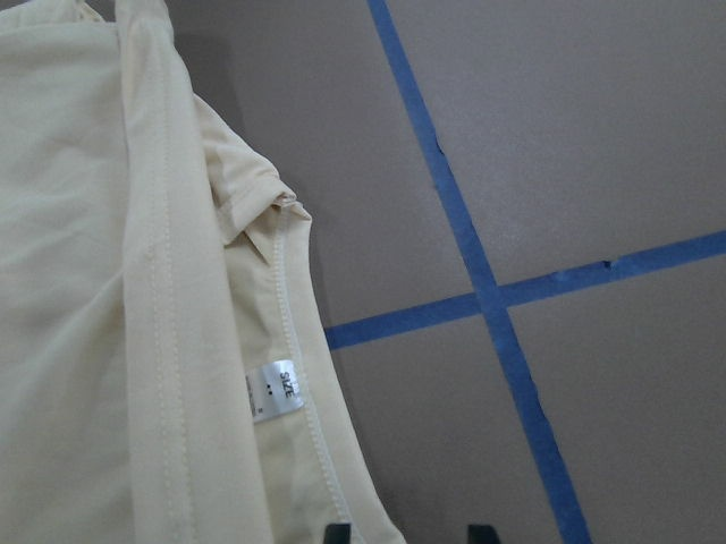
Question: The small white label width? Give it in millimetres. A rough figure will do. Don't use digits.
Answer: nineteen millimetres

